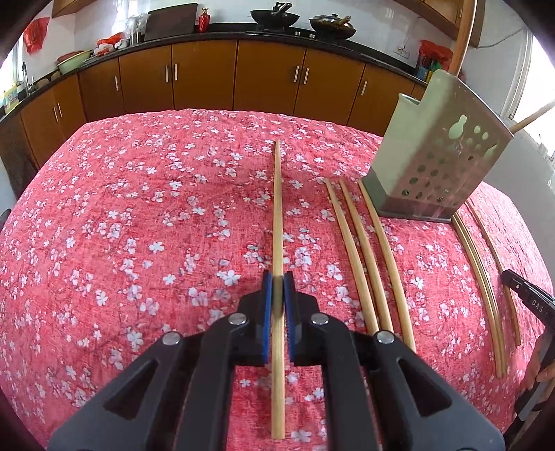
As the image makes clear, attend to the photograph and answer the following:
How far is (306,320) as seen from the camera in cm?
8.0

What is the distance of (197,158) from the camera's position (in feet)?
0.675

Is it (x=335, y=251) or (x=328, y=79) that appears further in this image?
(x=328, y=79)

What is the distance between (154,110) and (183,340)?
151.7cm

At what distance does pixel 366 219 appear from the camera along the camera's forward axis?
0.185 m

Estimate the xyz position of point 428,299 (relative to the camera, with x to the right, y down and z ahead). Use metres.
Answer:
(0.126, 0.061, 0.137)

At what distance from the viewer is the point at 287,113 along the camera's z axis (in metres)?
1.251

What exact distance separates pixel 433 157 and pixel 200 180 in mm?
206

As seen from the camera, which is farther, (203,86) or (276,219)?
(203,86)

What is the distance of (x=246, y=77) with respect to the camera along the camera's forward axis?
102.7 centimetres

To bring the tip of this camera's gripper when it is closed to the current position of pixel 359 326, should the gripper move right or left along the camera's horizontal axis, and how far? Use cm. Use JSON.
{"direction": "right", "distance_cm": 5.4}

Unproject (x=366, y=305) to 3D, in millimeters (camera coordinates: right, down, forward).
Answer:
(60, 53, 127)

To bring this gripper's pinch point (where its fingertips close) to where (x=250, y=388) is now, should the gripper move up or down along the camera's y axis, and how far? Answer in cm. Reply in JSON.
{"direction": "down", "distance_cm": 5.3}

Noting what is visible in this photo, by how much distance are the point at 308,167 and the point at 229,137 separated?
10.3 centimetres

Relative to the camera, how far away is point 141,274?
12.0 centimetres

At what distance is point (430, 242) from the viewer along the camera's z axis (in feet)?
0.588

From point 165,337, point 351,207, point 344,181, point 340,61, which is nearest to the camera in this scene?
point 165,337

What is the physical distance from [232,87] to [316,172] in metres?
1.199

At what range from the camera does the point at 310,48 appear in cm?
89.3

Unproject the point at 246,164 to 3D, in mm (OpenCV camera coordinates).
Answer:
(-30, -62, 207)

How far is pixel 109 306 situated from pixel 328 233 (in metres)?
0.171

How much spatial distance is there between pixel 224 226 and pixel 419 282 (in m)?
0.167

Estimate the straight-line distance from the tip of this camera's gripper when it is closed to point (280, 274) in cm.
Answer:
0.6

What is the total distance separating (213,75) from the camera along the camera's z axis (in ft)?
3.246

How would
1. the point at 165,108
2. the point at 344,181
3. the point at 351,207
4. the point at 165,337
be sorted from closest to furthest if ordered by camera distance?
the point at 165,337
the point at 351,207
the point at 344,181
the point at 165,108

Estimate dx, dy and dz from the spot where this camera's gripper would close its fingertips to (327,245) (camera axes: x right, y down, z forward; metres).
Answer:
(0.039, -0.020, 0.029)

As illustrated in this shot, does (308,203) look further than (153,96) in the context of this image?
No
